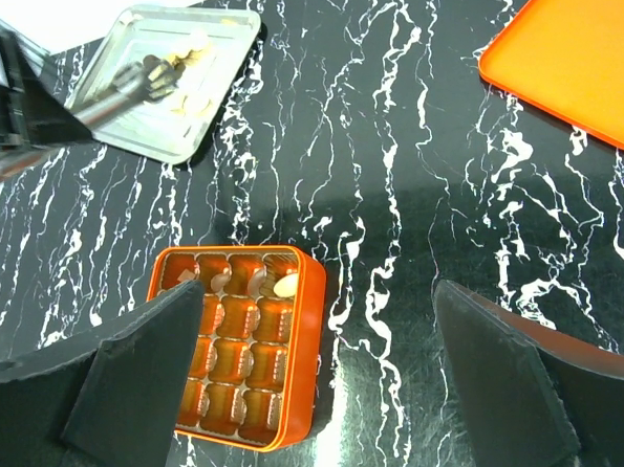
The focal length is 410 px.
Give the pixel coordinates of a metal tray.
[150, 131]
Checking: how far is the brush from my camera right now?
This photo doesn't show any brush.
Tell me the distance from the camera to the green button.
I don't see a green button.
